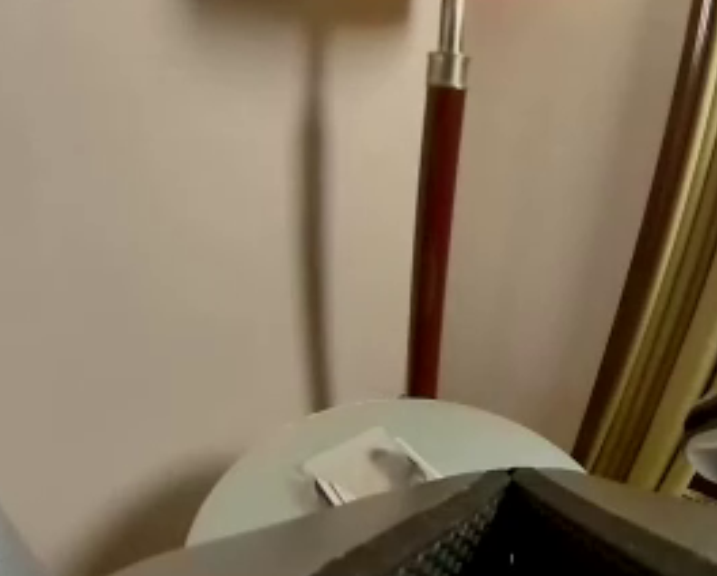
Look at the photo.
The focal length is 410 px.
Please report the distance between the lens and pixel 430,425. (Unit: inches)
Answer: 23.2 in
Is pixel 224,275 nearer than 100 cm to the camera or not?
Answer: yep
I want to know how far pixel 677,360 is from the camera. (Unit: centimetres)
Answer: 71.7 cm
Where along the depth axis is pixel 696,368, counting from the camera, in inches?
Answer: 25.8 in
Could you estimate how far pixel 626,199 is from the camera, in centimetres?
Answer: 69.1 cm
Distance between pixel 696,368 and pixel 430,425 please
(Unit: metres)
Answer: 0.596 m
